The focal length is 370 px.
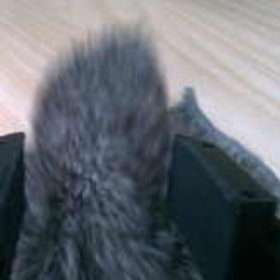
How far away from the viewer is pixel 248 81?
190 mm

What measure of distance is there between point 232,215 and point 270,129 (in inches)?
4.31

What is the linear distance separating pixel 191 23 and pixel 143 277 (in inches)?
6.29

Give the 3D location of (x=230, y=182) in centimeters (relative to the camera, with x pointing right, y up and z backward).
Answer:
(1.8, -0.9, -8.0)

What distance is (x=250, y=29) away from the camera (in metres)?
0.21

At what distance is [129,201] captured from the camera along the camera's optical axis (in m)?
0.10

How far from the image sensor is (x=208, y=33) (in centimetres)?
20.8

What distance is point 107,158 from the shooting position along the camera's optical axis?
10.2cm

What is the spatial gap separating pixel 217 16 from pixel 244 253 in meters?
0.17

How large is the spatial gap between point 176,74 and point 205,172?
11.4cm

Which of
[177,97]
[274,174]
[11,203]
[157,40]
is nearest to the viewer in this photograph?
[11,203]

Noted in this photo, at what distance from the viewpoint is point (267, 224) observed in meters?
0.07

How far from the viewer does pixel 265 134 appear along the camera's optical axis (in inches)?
6.85

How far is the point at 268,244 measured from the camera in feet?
0.24

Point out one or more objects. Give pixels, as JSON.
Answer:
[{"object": "fur", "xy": [102, 100]}]

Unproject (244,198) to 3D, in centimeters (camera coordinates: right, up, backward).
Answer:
(1.9, -1.1, -7.5)

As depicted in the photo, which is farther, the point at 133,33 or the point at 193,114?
the point at 133,33

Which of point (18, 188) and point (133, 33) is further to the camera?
point (133, 33)
